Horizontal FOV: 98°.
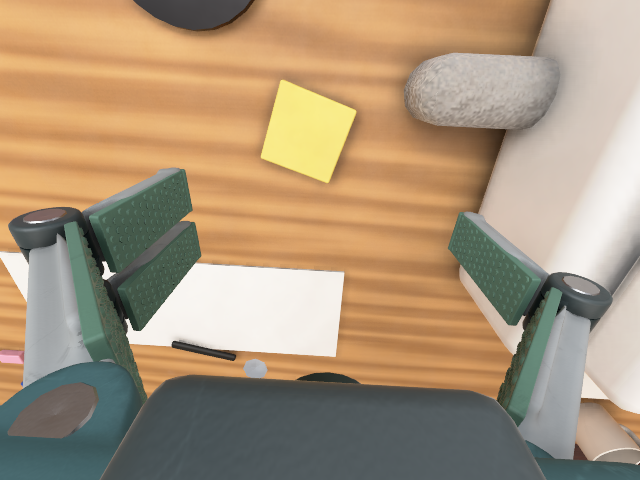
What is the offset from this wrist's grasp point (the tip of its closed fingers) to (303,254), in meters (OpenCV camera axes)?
(-0.030, 0.035, 0.285)

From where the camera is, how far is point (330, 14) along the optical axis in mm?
311

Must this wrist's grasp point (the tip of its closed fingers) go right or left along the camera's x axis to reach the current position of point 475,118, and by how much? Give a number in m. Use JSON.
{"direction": "right", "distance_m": 0.162}

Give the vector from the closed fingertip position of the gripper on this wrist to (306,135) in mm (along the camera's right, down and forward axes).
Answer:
(-20, -125, 182)

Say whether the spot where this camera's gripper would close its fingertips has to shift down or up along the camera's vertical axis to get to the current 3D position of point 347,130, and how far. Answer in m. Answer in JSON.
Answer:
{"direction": "up", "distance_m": 0.129}

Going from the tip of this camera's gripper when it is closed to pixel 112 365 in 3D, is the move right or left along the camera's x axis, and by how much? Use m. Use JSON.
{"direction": "left", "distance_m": 0.039}

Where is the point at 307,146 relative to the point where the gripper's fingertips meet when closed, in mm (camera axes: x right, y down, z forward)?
(-19, -113, 189)

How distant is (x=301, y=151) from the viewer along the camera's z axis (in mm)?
368

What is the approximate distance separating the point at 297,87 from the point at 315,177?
0.365 ft

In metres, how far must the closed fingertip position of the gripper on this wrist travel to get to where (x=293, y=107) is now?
0.23

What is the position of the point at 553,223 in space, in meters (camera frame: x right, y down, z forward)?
(0.223, -0.016, 0.264)

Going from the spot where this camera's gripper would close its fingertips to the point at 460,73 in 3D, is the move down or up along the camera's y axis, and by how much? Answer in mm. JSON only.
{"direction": "up", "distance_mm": 151}

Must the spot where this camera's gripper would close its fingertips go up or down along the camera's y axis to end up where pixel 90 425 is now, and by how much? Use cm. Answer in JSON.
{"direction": "down", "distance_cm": 3.8}

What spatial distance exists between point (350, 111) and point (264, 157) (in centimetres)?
12.6

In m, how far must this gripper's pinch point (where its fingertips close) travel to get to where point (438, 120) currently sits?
0.21

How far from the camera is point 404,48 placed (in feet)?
1.06

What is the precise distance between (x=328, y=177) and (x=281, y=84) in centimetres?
12.6

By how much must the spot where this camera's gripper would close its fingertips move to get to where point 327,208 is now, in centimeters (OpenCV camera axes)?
(0.9, -3.7, 24.5)

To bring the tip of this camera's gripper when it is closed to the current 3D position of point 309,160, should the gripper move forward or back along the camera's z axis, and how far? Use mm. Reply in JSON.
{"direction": "forward", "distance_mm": 197}

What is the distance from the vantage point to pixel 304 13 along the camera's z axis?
31.1cm
